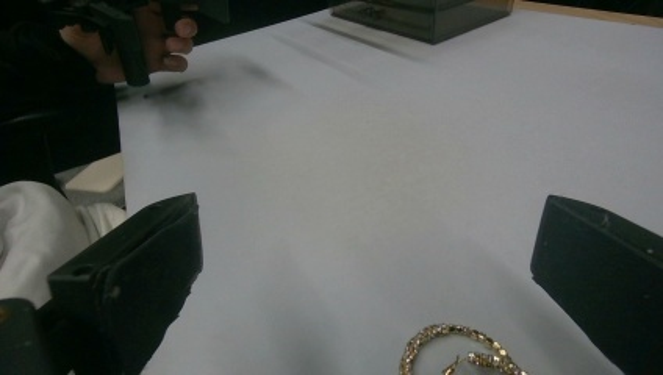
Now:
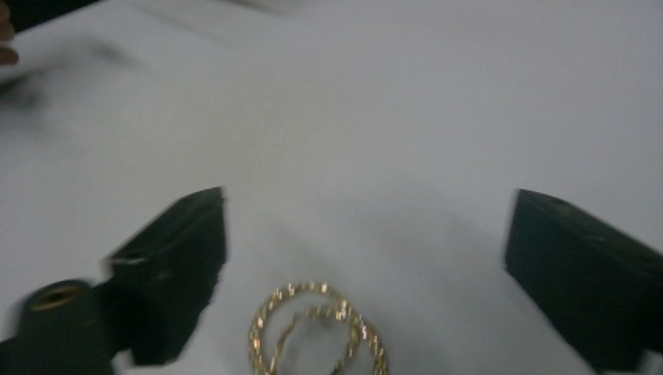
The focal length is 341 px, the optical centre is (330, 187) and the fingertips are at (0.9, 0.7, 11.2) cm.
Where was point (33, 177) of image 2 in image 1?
[189, 167]
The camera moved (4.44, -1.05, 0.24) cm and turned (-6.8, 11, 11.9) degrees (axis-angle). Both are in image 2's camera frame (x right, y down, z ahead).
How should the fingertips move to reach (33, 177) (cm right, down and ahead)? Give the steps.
Match in image 1: (189, 167)
Lens distortion: small
With the camera's turn undone = (189, 167) rotated by (6.8, -11, -11.9) degrees = (97, 162)
Parallax in x = 97 - 33 = 64 px
Pixels from centre = 97 - 330 = -233 px
Depth = (focal length * move right - pixels from centre * move ahead) / parallax = (341 * 4.44 - (-233) * 0.24) / 64 = (1514.04 - (-55.92)) / 64 = 1569.96 / 64 = 24.5 cm
Right of the camera ~ -21.6 cm
Down from the camera ~ -0.7 cm
Offset = (right, down, depth) - fingertips = (-21.6, -0.7, 24.5) - (0.9, 0.7, 11.2) = (-22.5, -1.4, 13.3) cm
Between the fingers? no
